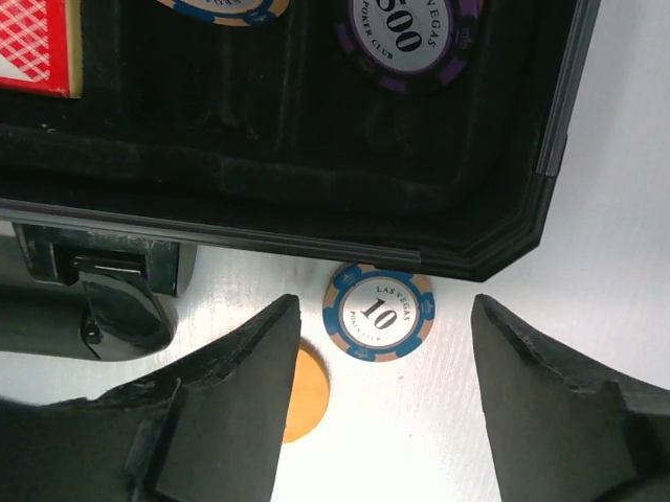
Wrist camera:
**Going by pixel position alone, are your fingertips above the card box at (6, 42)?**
no

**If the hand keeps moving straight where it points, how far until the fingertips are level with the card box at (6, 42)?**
2.2 cm

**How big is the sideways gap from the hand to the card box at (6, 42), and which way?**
left by 8.7 cm

